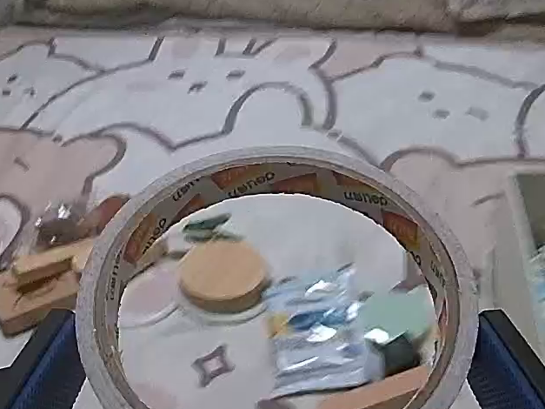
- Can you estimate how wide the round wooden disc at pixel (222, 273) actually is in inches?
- 2.6 in
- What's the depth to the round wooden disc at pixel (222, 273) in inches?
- 15.4 in
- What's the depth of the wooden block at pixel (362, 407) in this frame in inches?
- 11.1 in
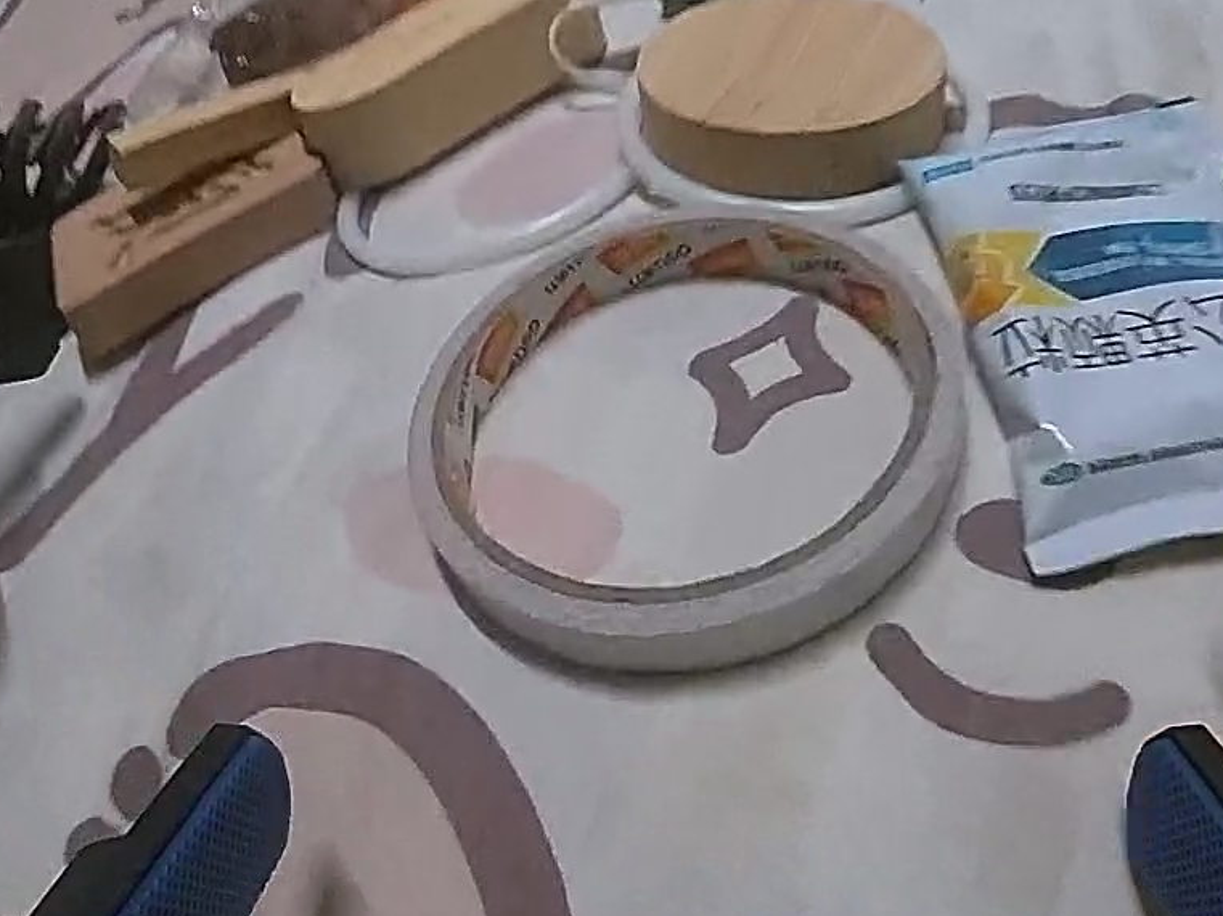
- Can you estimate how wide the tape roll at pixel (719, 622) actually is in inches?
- 3.4 in
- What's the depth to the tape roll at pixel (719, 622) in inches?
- 5.1 in
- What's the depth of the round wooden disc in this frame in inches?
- 7.5 in
